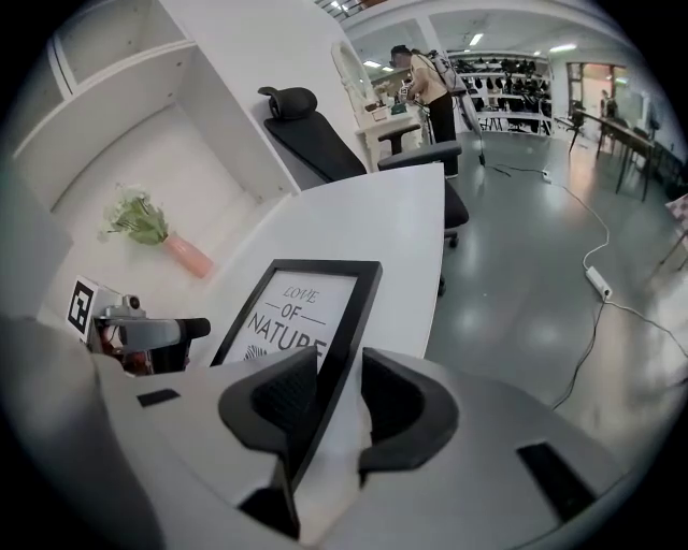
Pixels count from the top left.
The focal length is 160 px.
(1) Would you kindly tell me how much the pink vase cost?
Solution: Sorry, the photo can't tell me that.
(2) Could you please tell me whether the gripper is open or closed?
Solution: The gripper is partly open, with a gap between its jaws.
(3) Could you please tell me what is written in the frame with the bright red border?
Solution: The frame's border is actually black; its text includes "Love of Nature".
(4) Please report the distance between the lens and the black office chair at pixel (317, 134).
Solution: I'd say 23.4 inches.
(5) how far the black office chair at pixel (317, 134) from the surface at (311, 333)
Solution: roughly 31.9 inches
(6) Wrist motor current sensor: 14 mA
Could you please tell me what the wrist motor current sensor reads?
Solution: It reads 14 mA.
